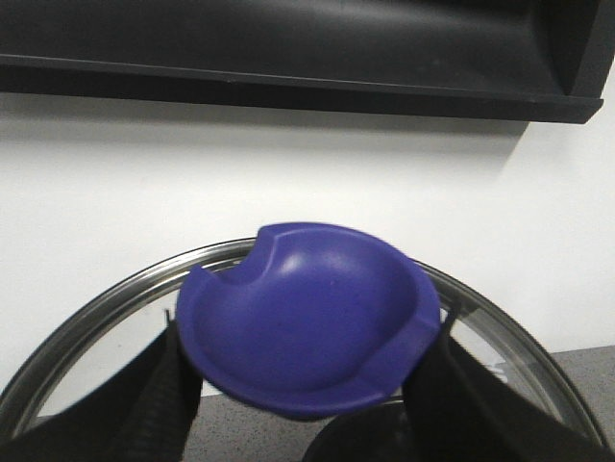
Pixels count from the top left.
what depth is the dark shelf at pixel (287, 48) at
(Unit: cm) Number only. 35
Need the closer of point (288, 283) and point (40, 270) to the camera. point (288, 283)
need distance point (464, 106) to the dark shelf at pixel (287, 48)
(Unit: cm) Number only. 15
